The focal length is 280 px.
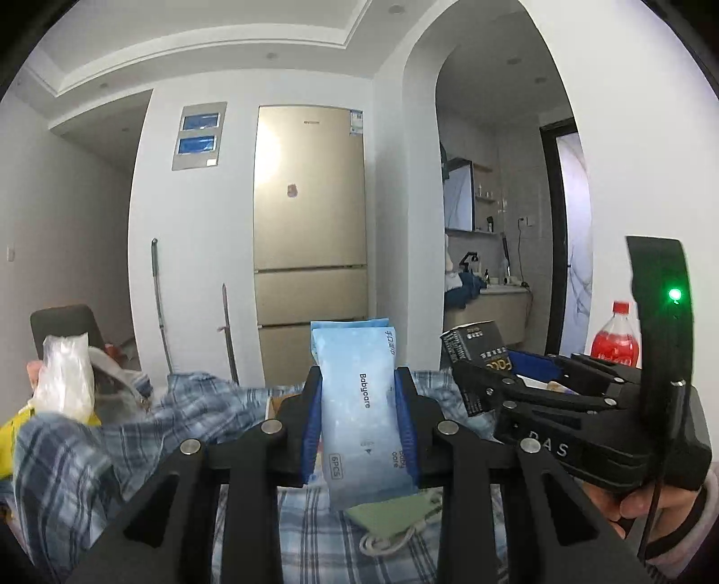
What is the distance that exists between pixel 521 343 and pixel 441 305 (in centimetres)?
106.4

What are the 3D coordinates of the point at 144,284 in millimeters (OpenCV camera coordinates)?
(-1375, -122, 1376)

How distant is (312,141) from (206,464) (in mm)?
1344

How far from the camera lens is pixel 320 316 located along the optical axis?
1258mm

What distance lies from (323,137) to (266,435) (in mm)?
1351

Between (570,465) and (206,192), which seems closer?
(570,465)

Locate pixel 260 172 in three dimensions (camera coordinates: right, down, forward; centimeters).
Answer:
(-43.9, -58.3, 107.8)

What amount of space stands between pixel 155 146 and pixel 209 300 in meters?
1.162

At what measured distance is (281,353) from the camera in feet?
4.017

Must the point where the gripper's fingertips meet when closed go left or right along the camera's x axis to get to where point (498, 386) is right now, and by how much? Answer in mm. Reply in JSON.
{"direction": "right", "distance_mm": 79}

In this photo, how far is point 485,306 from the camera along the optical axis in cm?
160.9

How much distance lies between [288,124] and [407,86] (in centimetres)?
81.1

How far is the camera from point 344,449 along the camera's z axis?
0.103 metres

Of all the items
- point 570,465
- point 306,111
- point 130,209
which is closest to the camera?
point 570,465

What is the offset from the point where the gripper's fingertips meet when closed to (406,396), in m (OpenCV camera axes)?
(0.018, 0.001, -0.029)

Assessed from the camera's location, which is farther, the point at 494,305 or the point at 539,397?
the point at 494,305

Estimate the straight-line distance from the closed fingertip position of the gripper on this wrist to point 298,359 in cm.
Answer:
117.9

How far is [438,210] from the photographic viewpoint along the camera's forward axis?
145.6 centimetres

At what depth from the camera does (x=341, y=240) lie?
4.059 ft

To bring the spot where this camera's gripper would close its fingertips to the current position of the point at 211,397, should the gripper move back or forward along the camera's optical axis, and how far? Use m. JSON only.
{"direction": "forward", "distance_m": 0.312}

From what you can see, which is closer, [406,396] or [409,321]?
[406,396]

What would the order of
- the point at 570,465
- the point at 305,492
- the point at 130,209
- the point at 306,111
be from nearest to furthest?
the point at 570,465
the point at 305,492
the point at 306,111
the point at 130,209

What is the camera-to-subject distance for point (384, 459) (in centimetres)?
10.2

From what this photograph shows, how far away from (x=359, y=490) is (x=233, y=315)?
1.693 m

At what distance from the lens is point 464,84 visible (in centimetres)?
141.3

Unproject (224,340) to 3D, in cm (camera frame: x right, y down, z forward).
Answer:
(-85.5, 23.8, 159.3)

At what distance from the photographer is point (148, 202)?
1.306 meters
